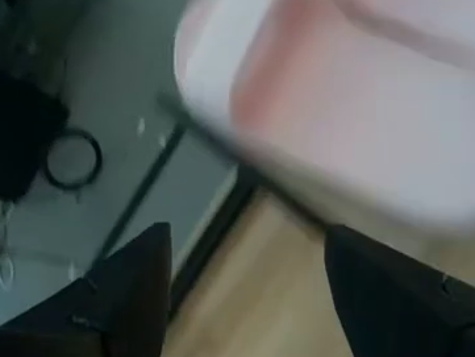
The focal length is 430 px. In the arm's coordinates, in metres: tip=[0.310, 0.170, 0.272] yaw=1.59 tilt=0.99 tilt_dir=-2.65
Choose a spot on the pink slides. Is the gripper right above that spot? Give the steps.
Pink slides: pixel (380, 103)
Spot straight below the gripper: (441, 344)
Offset right in the image ~ 0.024 m (measured parallel to the ground, though from here the point appears left of the landing spot)
Offset up in the image ~ 0.097 m
Image right, in the arm's axes = (cos(yaw), sin(yaw)) = (cos(1.59), sin(1.59)) = (-0.019, 1.000)
Image up, in the arm's axes = (-sin(yaw), cos(yaw)) = (-1.000, -0.019)
Move = offset right * image right + offset up * image up = 0.024 * (-0.019, 1.000) + 0.097 * (-1.000, -0.019) = (-0.097, 0.022) m
Goal = tip + move = (0.310, 0.170) + (-0.097, 0.022) = (0.213, 0.192) m
Distance to move = sqrt((-0.097)**2 + 0.022**2) = 0.099 m
Lined up (within 0.02 m)? 0.099 >= 0.02, so no
